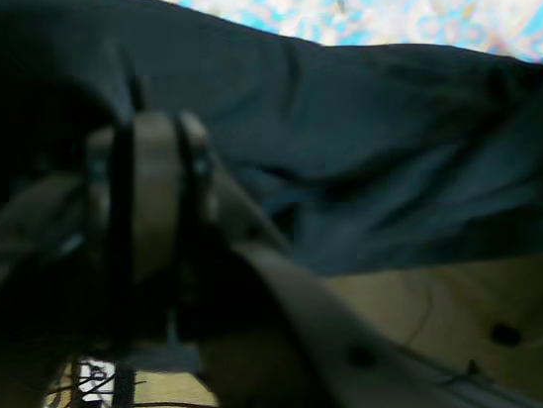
Input: Find out if the surface at (452, 108) is farther than 500 mm from the camera
A) Yes
B) No
Output: B)
Input: Find out if the surface at (184, 81) is farther than 560 mm from the camera
A) No
B) Yes
Output: A)
Input: Find out if the surface at (155, 206) is farther than 200 mm from the camera
A) Yes
B) No
Output: B)
Input: Find out if the surface at (176, 227) is farther than 200 mm from the camera
A) No
B) Yes
Output: A)
